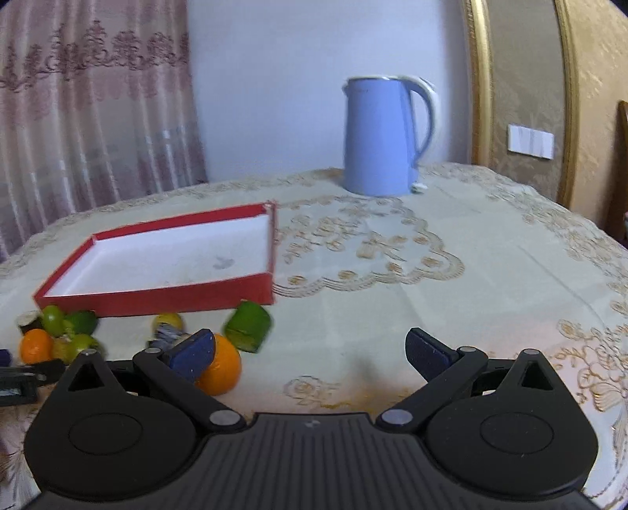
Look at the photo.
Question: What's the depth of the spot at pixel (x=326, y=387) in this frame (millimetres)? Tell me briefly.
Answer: Looks like 181 mm.

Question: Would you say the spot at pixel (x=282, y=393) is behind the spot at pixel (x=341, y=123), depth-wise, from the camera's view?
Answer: no

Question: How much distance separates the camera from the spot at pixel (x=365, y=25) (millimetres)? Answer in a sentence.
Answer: That's 799 mm.

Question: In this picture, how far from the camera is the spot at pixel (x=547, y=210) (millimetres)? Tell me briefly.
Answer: 421 mm from the camera.

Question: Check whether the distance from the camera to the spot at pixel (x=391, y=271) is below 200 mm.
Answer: no

